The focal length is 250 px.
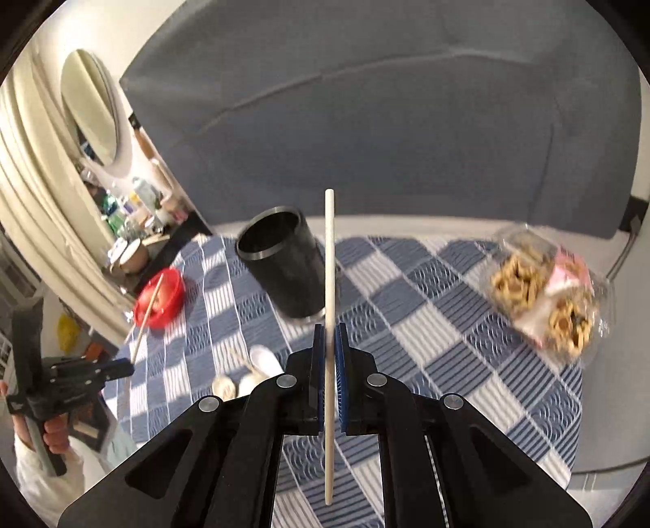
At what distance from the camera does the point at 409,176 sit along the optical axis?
413 millimetres

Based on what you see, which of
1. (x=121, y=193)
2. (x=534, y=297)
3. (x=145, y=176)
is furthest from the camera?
(x=121, y=193)

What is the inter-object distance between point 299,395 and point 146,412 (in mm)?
541

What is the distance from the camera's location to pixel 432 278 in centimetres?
38.5

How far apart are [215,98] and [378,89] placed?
335 mm

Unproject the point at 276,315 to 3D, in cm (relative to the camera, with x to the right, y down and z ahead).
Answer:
(-8.6, 8.2, 44.2)

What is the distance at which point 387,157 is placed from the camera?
1.311 ft

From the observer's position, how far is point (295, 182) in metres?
0.527

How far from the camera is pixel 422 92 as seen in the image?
0.280m

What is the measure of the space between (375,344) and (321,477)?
207 millimetres

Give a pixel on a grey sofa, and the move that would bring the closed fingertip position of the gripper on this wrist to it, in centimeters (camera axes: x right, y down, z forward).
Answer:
[365,121], offset (6.8, -28.2, 22.8)

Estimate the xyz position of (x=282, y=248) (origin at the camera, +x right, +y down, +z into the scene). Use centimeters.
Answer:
(-5.1, -2.7, 30.1)

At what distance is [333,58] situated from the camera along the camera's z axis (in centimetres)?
28.1

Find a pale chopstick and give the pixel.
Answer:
(330, 260)

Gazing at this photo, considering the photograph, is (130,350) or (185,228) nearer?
(130,350)

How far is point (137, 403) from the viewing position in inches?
15.27

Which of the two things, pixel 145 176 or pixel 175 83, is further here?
pixel 145 176

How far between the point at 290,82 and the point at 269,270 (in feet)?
1.056

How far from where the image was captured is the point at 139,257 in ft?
2.044
